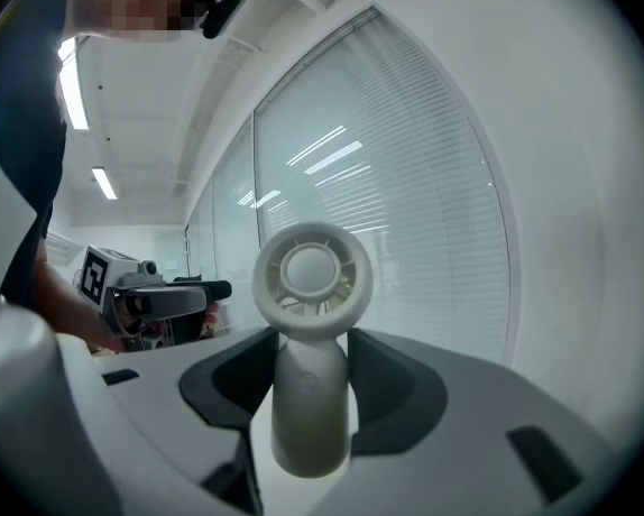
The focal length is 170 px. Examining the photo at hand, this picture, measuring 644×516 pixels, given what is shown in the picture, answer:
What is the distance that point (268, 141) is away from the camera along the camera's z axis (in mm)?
878

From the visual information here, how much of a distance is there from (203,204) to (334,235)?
2.645 m

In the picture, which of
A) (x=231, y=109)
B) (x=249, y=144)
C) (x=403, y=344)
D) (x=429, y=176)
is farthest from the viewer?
(x=231, y=109)

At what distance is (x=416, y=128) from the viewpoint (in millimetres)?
389

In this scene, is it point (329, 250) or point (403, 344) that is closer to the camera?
point (403, 344)

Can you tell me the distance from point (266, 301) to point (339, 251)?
5.2 centimetres

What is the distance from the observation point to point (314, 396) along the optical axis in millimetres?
81

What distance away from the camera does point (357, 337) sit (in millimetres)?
93

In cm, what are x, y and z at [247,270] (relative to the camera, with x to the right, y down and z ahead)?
(-52.2, 9.5, 112.4)

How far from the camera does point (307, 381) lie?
8.3 centimetres

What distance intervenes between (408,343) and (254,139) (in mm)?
1360

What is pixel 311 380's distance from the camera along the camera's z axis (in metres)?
0.083

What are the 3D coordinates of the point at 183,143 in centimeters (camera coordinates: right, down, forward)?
(-231.2, -190.9, 195.2)

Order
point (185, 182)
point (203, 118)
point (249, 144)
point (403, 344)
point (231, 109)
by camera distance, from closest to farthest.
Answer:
point (403, 344)
point (249, 144)
point (231, 109)
point (203, 118)
point (185, 182)

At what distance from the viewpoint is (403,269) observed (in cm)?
48.6

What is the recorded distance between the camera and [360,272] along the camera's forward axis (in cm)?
9.8

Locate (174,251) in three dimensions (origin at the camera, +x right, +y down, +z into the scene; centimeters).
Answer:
(-359.8, -10.0, 331.1)

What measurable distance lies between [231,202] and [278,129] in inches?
29.19

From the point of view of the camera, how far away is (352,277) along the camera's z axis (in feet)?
0.325

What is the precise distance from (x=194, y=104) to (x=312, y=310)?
294.2cm

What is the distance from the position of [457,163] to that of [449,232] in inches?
7.33

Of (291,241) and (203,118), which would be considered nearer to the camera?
(291,241)

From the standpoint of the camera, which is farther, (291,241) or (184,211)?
(184,211)
